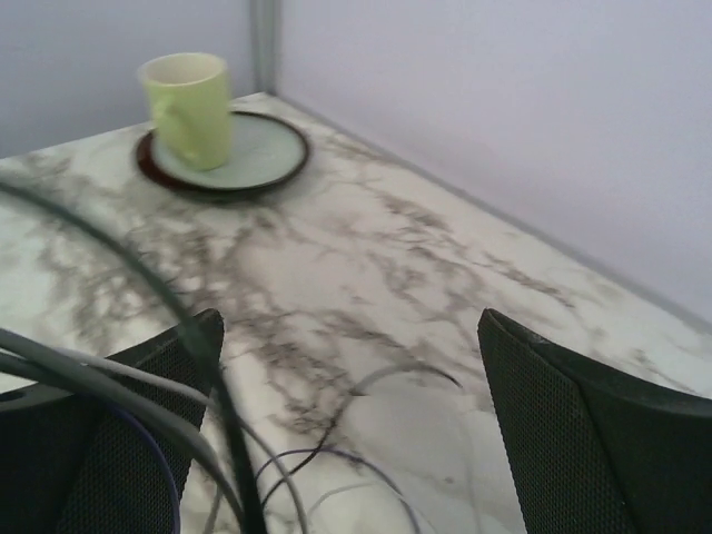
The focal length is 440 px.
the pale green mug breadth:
0.079 meters
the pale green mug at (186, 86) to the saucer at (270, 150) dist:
0.136 meters
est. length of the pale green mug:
0.120 meters
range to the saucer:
0.529 meters
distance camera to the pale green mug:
0.408 meters
